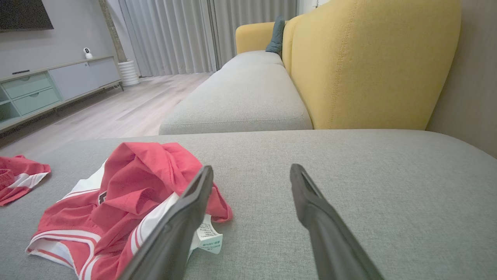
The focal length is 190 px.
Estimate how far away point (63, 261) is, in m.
0.220
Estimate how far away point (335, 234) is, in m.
0.066
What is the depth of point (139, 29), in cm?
332.2
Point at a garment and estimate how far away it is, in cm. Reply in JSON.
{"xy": [116, 202], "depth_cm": 20.6}
